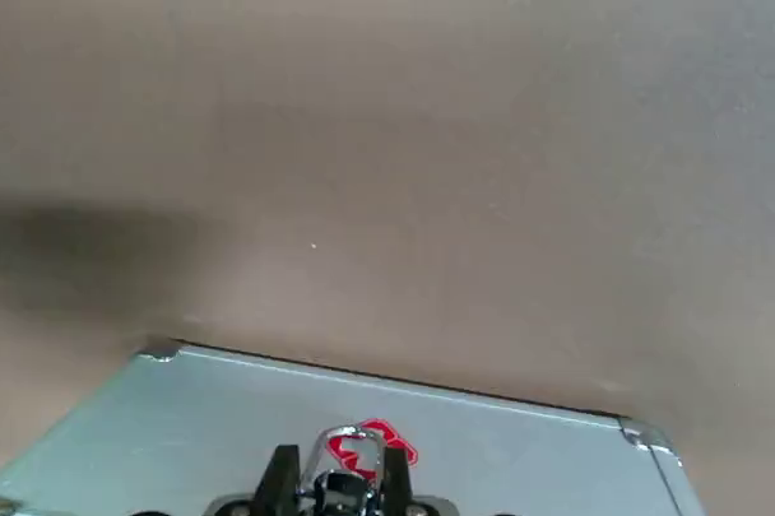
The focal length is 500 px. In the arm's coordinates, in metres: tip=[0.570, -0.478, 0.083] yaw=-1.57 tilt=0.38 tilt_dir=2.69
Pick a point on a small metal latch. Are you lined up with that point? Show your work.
Small metal latch: at (334, 503)
Spot straight below the gripper: (343, 473)
Error right in the image ~ 0.001 m
Error up in the image ~ 0.002 m
Image right, in the arm's axes = (cos(yaw), sin(yaw)) = (cos(-1.57), sin(-1.57)) = (0.001, -1.000)
Image up, in the arm's axes = (-sin(yaw), cos(yaw)) = (1.000, 0.001)
Move = error right * image right + error up * image up = 0.001 * (0.001, -1.000) + 0.002 * (1.000, 0.001) = (0.002, -0.001) m
Target = tip + move = (0.570, -0.478) + (0.002, -0.001) = (0.572, -0.479) m
Distance to move = sqrt(0.002**2 + (-0.001)**2) = 0.002 m
Lined up (within 0.02 m)? 0.002 < 0.02, so yes
